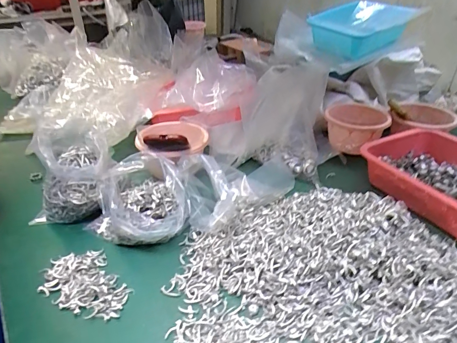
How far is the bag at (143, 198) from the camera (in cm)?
59.6
